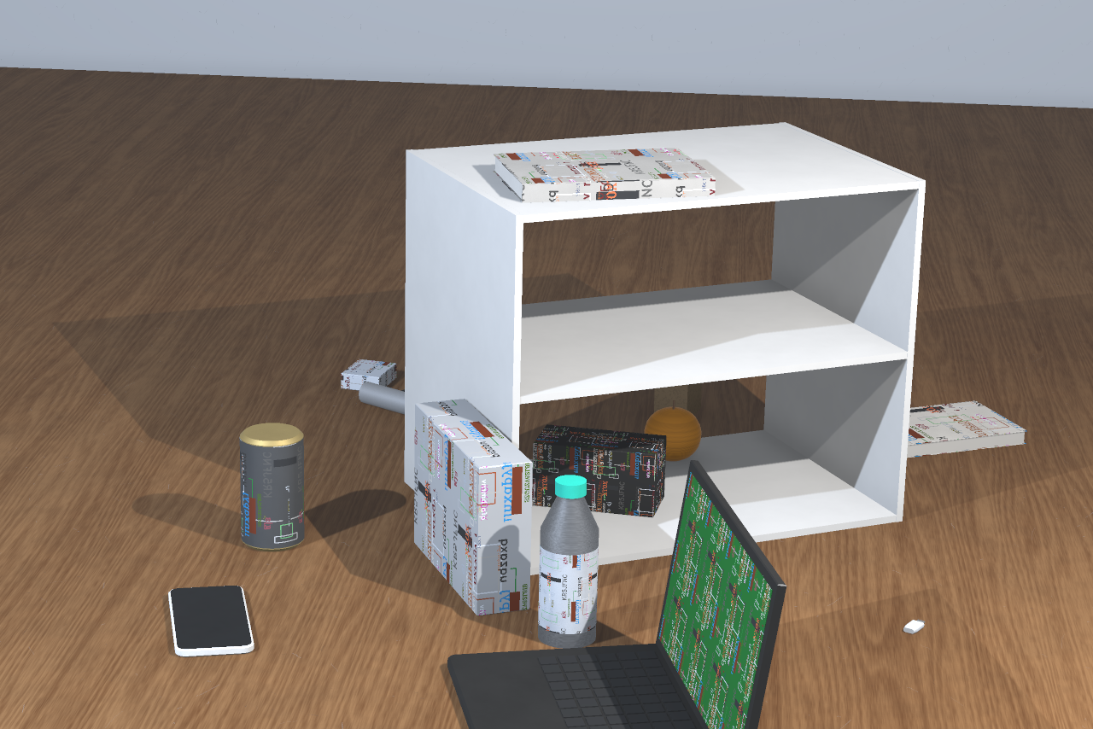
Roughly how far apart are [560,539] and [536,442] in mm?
365

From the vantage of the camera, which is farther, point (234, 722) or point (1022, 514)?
point (1022, 514)

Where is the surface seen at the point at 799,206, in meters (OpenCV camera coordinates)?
(0.289, -0.181, 2.877)

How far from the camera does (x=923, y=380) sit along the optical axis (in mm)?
3238

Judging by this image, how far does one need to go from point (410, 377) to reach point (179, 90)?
226.2cm

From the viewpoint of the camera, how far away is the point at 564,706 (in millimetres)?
2257

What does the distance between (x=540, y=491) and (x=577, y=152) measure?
14.79 inches

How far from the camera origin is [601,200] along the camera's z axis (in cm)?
252.8

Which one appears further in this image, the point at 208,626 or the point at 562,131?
the point at 562,131

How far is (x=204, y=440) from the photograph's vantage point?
2958 mm

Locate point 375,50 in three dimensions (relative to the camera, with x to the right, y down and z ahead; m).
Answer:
(-0.340, -0.623, 5.015)

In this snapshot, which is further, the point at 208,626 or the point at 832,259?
the point at 832,259

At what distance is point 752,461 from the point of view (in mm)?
2905

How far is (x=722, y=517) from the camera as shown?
2.230 metres

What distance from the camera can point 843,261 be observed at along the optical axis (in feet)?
9.183

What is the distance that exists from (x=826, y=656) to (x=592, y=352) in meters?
0.447

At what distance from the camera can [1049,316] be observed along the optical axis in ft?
11.588
